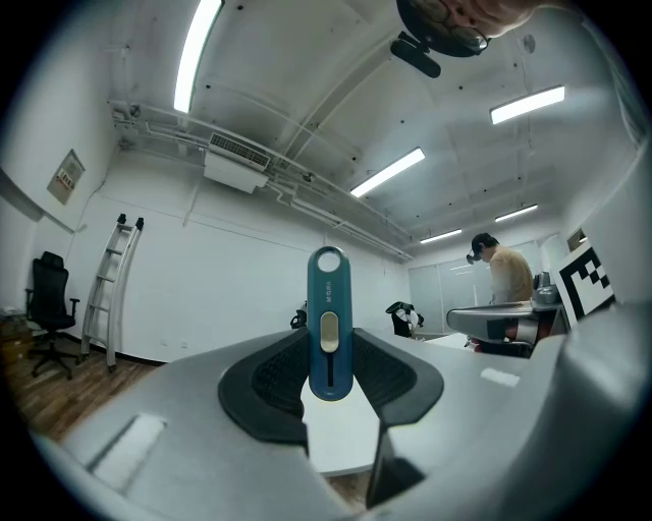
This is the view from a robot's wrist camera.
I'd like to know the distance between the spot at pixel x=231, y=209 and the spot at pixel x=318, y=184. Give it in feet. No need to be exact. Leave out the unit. 4
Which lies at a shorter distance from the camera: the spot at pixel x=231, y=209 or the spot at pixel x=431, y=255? spot at pixel x=231, y=209
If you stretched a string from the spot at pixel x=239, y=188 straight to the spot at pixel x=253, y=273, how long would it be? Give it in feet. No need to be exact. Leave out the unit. 3
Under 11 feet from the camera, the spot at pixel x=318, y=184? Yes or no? yes
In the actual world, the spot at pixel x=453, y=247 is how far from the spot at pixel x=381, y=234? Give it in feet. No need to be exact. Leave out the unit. 6
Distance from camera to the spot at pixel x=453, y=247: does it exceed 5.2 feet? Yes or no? yes
